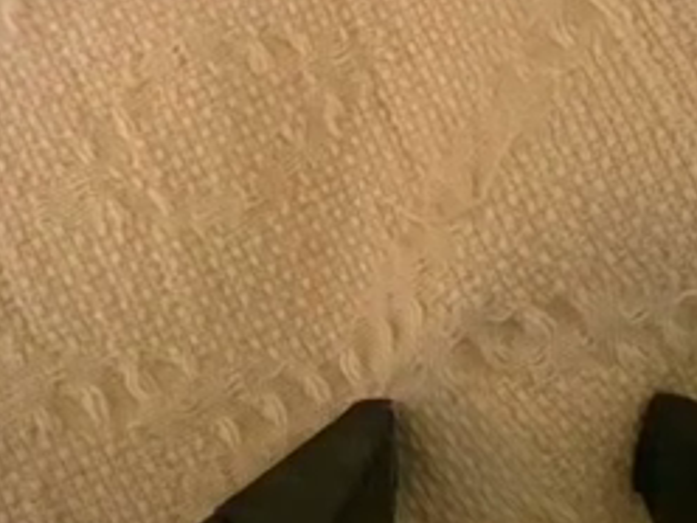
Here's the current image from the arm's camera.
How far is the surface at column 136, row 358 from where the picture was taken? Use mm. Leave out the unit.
110
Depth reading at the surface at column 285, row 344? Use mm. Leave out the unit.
107
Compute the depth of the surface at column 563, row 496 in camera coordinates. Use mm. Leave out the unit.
98
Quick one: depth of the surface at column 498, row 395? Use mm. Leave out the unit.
100
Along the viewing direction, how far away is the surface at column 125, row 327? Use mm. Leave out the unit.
111
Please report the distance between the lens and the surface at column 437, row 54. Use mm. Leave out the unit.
108
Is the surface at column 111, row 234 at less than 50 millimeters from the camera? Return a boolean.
False
